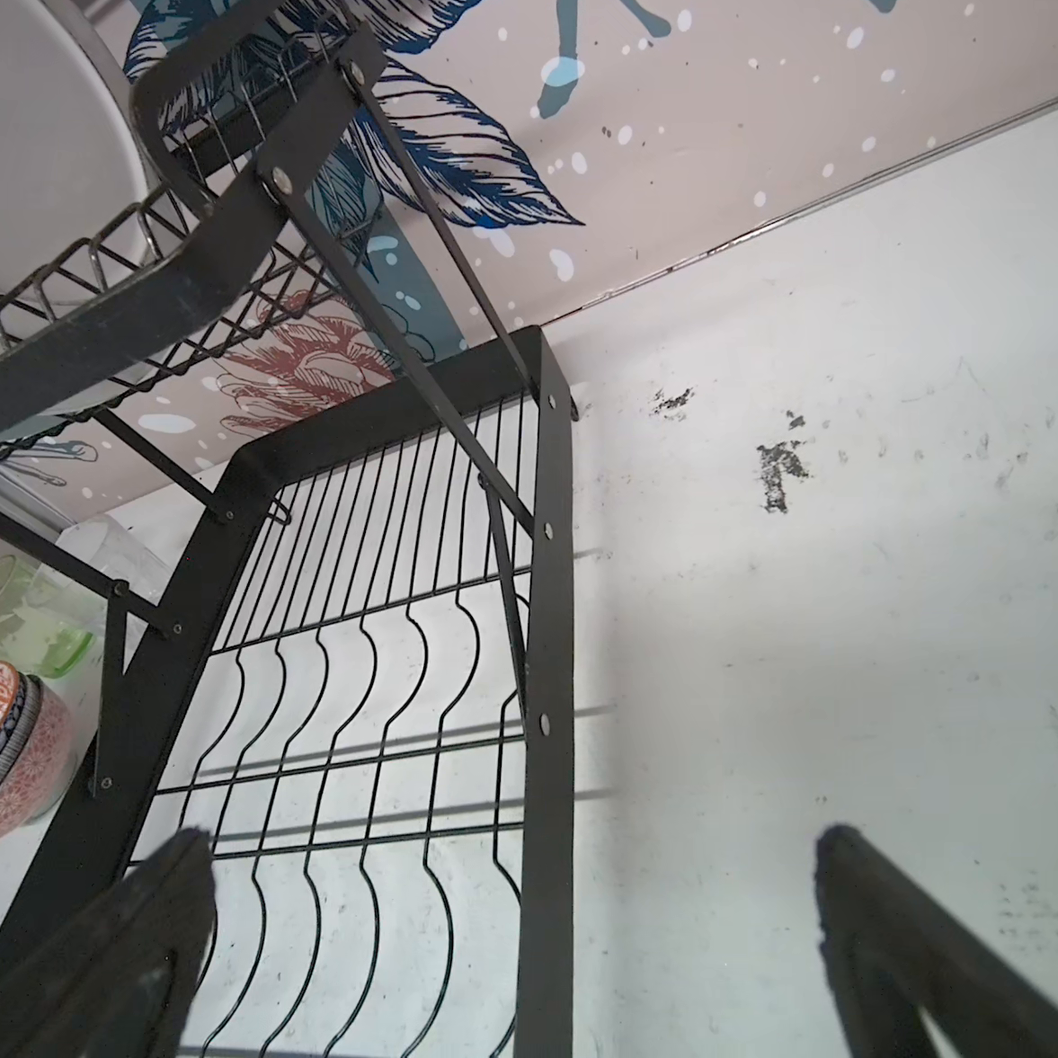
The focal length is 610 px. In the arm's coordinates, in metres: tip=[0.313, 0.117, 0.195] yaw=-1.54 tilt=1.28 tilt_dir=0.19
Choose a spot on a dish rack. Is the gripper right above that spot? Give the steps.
Dish rack: at (334, 711)
Going straight down, the gripper lands at: (748, 1007)
Gap right in the picture ≈ -0.199 m
Gap up in the picture ≈ 0.141 m
Picture right, in the arm's axes = (cos(yaw), sin(yaw)) = (cos(-1.54), sin(-1.54)) = (0.031, -1.000)
Picture up, in the arm's axes = (-sin(yaw), cos(yaw)) = (1.000, 0.031)
Move = gap right × picture right + gap up × picture up = -0.199 × (0.031, -1.000) + 0.141 × (1.000, 0.031) = (0.135, 0.203) m
Target = tip + move = (0.313, 0.117) + (0.135, 0.203) = (0.448, 0.320) m
Distance to move = √(0.135² + 0.203²) = 0.244 m
Lined up (within 0.02 m)? 0.244 ≥ 0.02, so no
